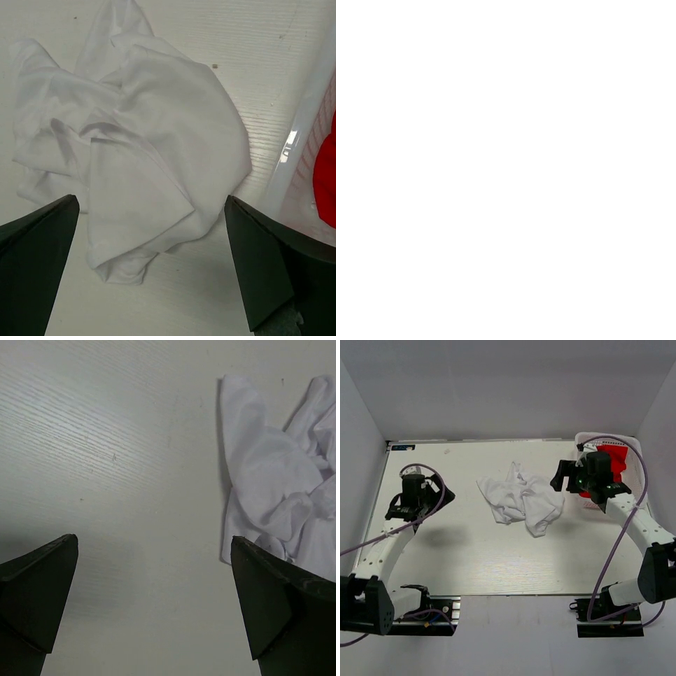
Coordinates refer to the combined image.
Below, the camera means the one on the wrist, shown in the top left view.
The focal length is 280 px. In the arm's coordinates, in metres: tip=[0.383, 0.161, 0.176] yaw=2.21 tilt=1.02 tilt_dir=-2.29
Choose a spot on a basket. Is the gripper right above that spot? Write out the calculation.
Basket: pixel (302, 140)
Where the gripper would land: (199, 200)
Offset right in the picture ≈ 0.084 m
Offset up in the picture ≈ 0.041 m
Picture right, in the arm's axes = (cos(yaw), sin(yaw)) = (cos(2.21), sin(2.21)) = (-0.597, 0.803)
Picture up, in the arm's axes = (-sin(yaw), cos(yaw)) = (-0.803, -0.597)
Move = offset right × picture right + offset up × picture up = 0.084 × (-0.597, 0.803) + 0.041 × (-0.803, -0.597) = (-0.083, 0.043) m
Goal = tip + move = (0.383, 0.161) + (-0.083, 0.043) = (0.300, 0.204) m
Length of the move = √((-0.083)² + 0.043²) = 0.093 m
Lined up (within 0.02 m)? 0.093 ≥ 0.02, so no
